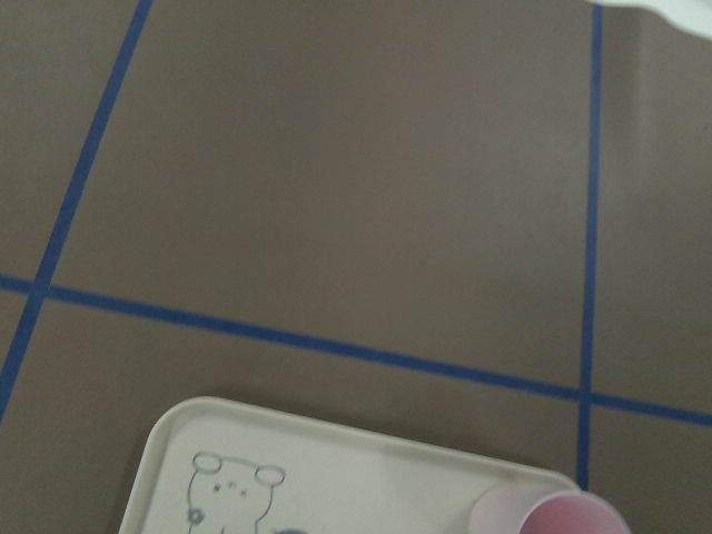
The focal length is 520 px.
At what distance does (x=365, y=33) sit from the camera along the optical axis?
17.59 inches

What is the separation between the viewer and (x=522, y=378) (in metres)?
0.394

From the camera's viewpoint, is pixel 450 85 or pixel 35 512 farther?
pixel 450 85

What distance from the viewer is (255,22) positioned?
0.428 m

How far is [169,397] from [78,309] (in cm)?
8.5

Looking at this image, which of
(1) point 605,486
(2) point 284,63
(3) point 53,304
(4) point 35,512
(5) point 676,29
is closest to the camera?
(4) point 35,512

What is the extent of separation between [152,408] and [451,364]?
0.690 ft

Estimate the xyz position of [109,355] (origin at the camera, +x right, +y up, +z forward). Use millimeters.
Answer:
(-163, -56, 342)

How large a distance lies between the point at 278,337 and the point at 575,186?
0.285 m

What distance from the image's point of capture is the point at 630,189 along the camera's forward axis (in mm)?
458

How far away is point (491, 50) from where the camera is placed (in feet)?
1.538

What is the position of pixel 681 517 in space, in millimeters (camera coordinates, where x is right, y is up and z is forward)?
(247, -188, 390)

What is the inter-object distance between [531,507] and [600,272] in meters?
0.219

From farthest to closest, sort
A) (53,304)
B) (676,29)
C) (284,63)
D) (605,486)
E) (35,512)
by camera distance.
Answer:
1. (676,29)
2. (284,63)
3. (605,486)
4. (53,304)
5. (35,512)

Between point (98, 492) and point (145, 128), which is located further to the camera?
point (145, 128)

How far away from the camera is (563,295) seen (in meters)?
0.419

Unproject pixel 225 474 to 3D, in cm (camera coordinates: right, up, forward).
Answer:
(-8.5, -13.2, 33.5)

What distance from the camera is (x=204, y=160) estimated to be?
0.389 meters

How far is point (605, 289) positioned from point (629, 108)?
0.598 ft

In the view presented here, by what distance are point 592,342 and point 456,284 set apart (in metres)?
0.120

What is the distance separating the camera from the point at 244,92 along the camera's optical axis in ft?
1.345

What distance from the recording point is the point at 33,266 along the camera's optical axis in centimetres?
34.7

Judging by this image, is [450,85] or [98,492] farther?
[450,85]
